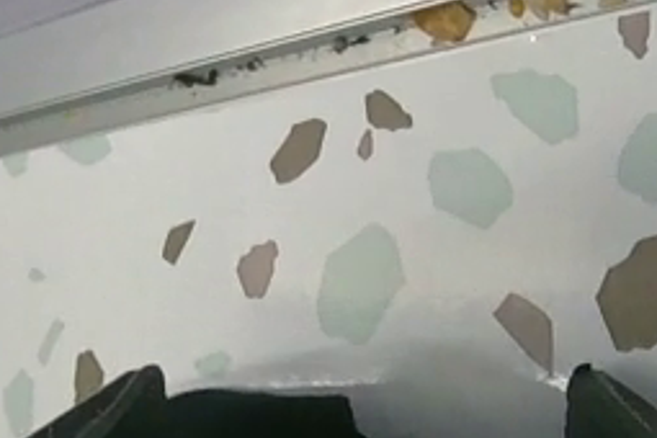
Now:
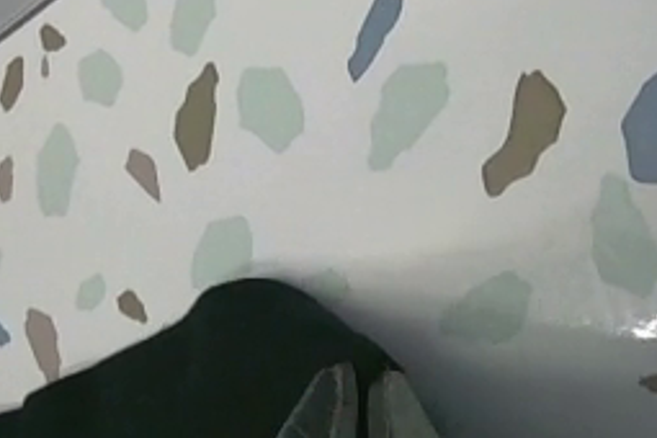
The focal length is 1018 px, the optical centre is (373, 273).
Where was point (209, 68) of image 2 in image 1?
out of view
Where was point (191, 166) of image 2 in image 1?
[622, 344]
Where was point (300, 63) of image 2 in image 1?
out of view
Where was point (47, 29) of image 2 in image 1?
[380, 98]
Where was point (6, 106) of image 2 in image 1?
[281, 177]
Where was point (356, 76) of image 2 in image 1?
out of view
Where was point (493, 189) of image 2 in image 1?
out of view
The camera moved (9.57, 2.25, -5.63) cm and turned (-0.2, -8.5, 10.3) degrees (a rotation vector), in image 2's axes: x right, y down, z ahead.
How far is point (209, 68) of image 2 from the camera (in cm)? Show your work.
In image 1: out of view, so can't triangulate
Depth: about 19.5 cm
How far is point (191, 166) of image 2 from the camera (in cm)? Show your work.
In image 1: (622, 344)
Lens distortion: small
Corrected for the turn = (622, 344) rotated by (0.2, 8.5, -10.3) degrees = (798, 282)
Parallax in x = 798 - 191 = 607 px
Pixels from centre = 798 - 373 = 425 px
Depth = (focal length * move right - pixels from centre * move ahead) / parallax = (1018 * 9.57 - 425 * (-5.63)) / 607 = (9742.26 - (-2392.75)) / 607 = 12135.01 / 607 = 20.0 cm
